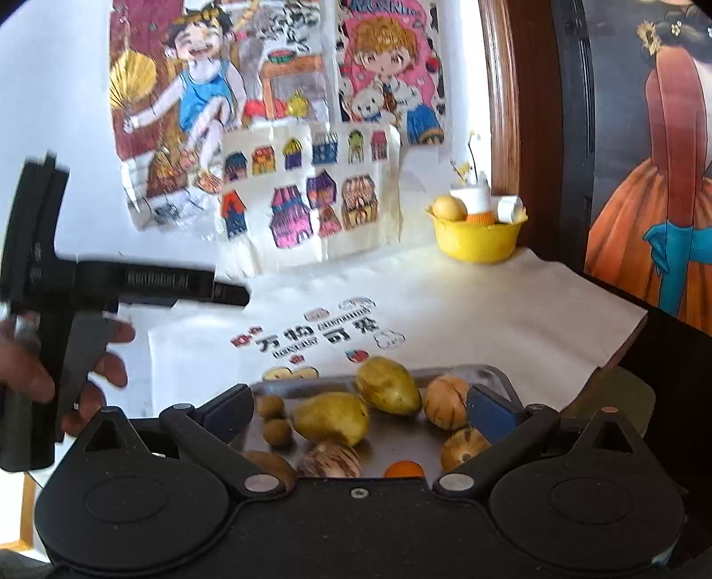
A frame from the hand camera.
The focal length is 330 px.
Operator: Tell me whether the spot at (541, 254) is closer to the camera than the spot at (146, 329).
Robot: no
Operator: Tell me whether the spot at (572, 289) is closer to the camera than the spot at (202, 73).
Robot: no
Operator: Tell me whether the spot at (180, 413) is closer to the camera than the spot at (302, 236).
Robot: yes
